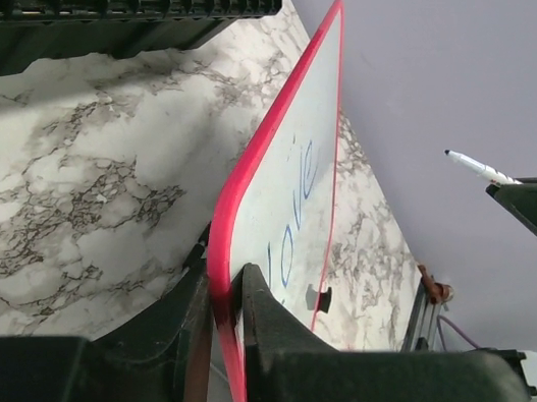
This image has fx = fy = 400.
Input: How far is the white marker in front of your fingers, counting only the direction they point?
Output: 14.0 cm
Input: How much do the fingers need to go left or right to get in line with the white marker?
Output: right by 19.4 cm
